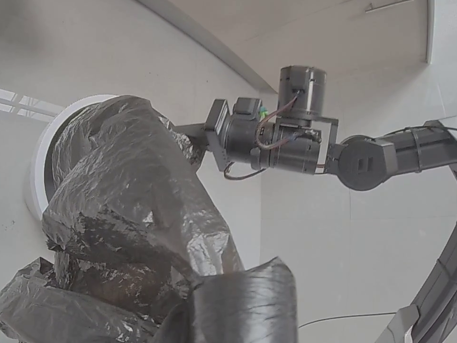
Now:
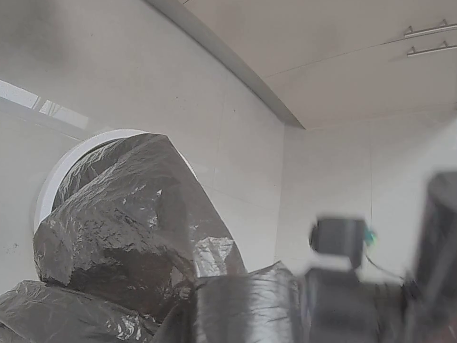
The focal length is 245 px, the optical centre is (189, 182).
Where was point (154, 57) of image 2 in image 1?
[124, 37]
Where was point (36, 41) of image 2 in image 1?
[12, 33]
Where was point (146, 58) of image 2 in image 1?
[117, 38]
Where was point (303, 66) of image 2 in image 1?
[268, 32]
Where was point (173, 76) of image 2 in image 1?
[144, 53]
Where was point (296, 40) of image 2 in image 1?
[257, 8]
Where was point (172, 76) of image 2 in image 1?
[143, 53]
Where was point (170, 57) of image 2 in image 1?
[139, 36]
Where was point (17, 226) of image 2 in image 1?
[12, 204]
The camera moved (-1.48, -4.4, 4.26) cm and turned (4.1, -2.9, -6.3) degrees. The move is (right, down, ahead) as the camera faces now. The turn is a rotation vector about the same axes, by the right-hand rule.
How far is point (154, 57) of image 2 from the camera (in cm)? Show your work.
Same point in image 1: (124, 37)
Lens distortion: too large to triangulate
Depth by eye ~ 62.8 cm
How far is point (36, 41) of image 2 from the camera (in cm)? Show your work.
Same point in image 1: (12, 33)
Lens distortion: too large to triangulate
Depth by eye ~ 41.3 cm
